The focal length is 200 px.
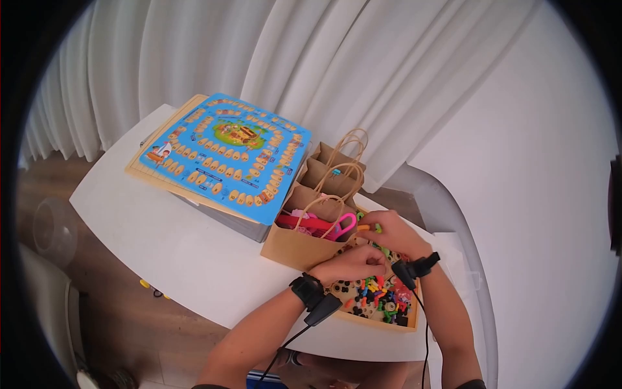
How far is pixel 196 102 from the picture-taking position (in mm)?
372

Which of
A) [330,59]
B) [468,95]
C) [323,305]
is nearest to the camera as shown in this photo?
[323,305]

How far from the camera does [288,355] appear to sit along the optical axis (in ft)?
2.33

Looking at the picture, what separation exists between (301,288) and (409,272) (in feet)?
0.73

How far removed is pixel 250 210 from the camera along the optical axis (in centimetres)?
29.5

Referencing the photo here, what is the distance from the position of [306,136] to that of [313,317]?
38.4cm

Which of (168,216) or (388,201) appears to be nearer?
(168,216)

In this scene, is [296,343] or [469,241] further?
[469,241]

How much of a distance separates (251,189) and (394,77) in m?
0.72

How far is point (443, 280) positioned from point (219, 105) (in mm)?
604

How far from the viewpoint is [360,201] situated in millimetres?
643

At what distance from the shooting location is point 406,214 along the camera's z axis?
1623 mm

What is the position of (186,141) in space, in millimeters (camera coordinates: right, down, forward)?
(-250, -120, 301)

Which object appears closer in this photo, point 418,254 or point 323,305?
point 323,305

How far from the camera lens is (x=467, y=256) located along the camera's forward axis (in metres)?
1.29

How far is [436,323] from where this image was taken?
0.29 m

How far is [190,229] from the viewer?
35.9cm

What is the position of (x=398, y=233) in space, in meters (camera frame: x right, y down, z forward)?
(0.160, 0.057, 0.379)

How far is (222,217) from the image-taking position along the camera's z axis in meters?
0.37

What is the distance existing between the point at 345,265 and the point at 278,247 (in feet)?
0.39

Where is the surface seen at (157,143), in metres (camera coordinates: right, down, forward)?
(-0.308, -0.119, 0.273)

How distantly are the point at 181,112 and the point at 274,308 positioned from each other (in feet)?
1.48

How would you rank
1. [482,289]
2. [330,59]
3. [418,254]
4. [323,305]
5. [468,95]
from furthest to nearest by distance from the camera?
[482,289] → [468,95] → [330,59] → [418,254] → [323,305]
